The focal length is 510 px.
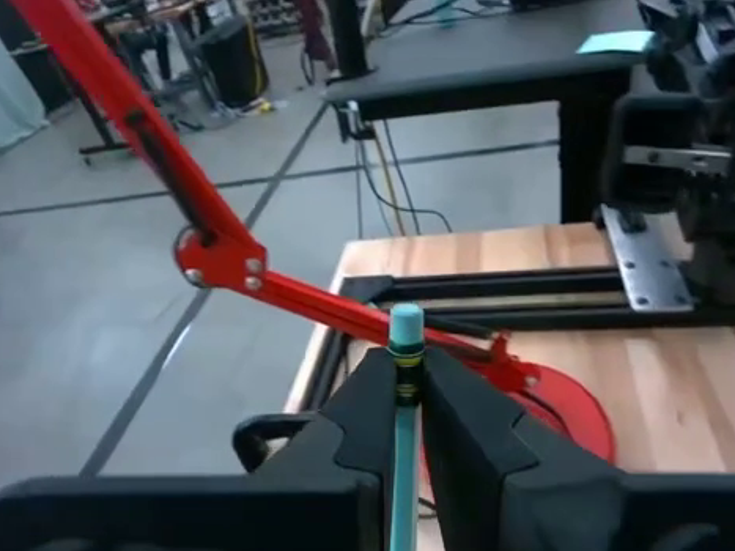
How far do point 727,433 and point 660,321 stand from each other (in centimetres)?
11.4

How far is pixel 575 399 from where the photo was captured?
39.5cm

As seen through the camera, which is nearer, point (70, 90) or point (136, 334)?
point (136, 334)

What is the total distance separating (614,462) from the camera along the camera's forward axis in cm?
37.6

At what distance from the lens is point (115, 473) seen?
153.7 cm

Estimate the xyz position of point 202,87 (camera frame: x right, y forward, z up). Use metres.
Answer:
(-1.338, 4.102, 1.519)

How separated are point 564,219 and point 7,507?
2.899ft

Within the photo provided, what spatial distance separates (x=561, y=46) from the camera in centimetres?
69.6

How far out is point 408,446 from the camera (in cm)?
10.1

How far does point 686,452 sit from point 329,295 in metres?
0.288

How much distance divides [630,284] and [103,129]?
14.036 ft

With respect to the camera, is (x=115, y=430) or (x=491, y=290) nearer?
(x=491, y=290)

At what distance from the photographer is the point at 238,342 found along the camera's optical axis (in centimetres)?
190.3

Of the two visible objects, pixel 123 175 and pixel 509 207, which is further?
pixel 123 175

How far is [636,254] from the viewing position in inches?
20.48

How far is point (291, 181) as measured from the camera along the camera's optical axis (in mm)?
2885

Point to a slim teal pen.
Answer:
[402, 411]

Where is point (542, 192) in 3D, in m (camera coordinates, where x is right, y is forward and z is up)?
(0.763, 2.243, 0.361)
